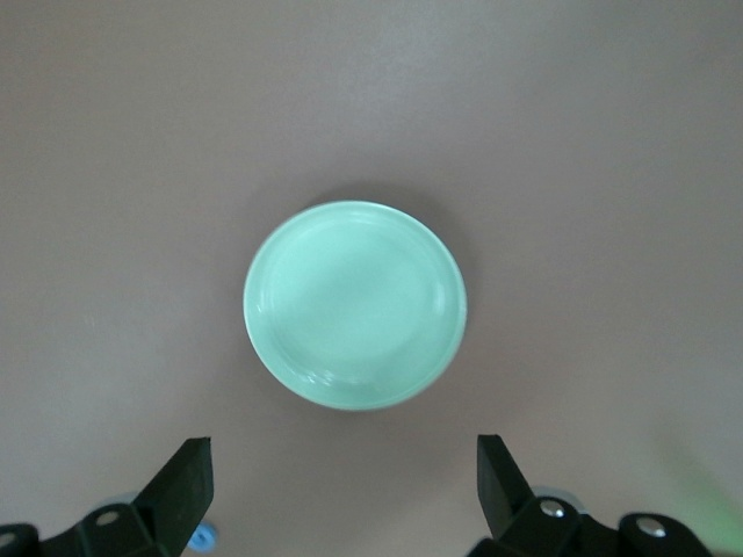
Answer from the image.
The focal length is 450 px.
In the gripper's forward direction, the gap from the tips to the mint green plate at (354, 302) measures 10.3 in.
